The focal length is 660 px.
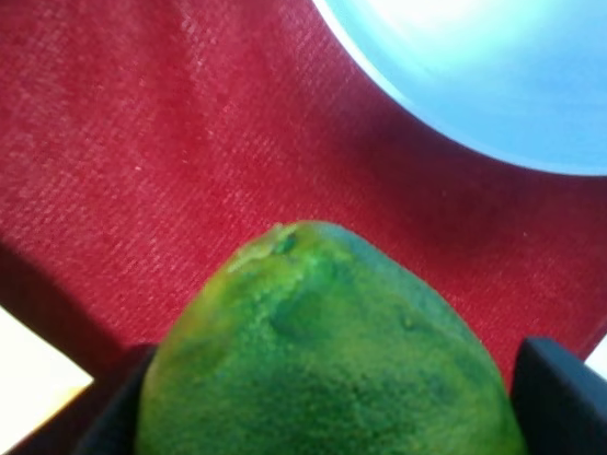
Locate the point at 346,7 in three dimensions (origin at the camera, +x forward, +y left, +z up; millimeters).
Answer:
(203, -13, 67)

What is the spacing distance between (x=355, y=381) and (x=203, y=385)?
20 millimetres

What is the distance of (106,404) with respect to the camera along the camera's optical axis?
0.098 m

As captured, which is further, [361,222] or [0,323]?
[361,222]

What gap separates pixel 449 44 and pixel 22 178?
0.149 meters

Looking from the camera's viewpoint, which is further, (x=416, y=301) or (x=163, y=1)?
(x=163, y=1)

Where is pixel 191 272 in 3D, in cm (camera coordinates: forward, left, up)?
(23.8, 4.0, -1.6)

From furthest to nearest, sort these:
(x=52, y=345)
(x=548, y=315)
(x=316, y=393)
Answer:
(x=548, y=315) > (x=52, y=345) > (x=316, y=393)

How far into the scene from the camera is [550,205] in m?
0.248

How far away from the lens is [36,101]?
217mm

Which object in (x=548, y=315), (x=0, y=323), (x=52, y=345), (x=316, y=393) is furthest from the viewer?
(x=548, y=315)

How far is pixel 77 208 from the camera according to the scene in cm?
22.8

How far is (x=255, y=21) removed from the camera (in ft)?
0.716

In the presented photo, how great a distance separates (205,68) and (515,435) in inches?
6.42

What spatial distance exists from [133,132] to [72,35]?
0.035m

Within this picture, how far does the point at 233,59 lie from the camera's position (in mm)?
221

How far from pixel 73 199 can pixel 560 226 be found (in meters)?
0.176

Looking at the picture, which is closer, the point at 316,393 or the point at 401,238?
the point at 316,393

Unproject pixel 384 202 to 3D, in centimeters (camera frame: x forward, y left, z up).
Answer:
(24.0, -2.9, 0.9)

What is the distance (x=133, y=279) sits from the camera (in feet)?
0.776

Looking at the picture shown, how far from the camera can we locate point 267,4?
0.217 metres

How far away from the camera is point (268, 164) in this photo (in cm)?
23.1

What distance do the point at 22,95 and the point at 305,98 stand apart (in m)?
0.091
